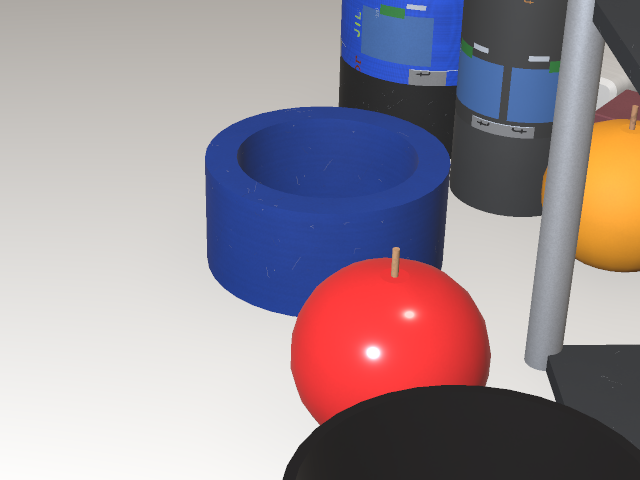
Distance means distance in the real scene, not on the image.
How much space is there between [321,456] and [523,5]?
295mm

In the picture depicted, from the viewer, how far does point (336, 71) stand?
29.45 inches

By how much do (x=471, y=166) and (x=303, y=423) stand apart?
7.30 inches

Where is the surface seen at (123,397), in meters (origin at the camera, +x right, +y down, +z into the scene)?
(-0.072, 0.057, 0.472)

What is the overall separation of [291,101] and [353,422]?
408 mm

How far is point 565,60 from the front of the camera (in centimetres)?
43.4

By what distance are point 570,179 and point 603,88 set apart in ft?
0.813

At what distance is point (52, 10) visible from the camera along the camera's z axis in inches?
32.53

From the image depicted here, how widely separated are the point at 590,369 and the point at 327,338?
0.117m

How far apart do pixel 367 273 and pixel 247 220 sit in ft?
0.304

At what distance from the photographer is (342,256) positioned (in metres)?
0.506

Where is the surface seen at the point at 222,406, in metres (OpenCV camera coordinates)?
(-0.035, 0.060, 0.468)

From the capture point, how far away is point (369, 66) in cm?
63.7

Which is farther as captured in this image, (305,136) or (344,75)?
(344,75)

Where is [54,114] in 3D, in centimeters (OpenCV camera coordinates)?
(-14.1, -6.7, 68.7)

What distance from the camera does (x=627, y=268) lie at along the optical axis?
1.769ft

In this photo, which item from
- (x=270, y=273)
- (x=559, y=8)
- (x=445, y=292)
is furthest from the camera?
(x=559, y=8)

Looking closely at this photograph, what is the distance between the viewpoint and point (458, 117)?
60.0 centimetres

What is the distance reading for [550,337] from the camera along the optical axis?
0.485m

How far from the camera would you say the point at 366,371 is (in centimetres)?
41.2

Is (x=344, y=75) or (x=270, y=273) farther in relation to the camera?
(x=344, y=75)

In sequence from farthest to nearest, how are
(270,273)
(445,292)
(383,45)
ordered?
(383,45)
(270,273)
(445,292)
